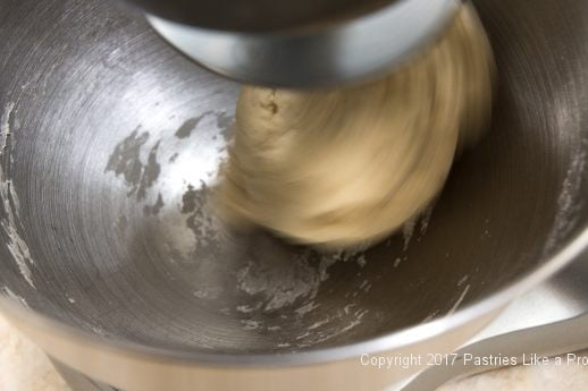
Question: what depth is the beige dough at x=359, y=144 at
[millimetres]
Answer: Somewhere near 497 millimetres.

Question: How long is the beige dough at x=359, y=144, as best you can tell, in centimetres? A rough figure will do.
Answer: My estimate is 12 centimetres.

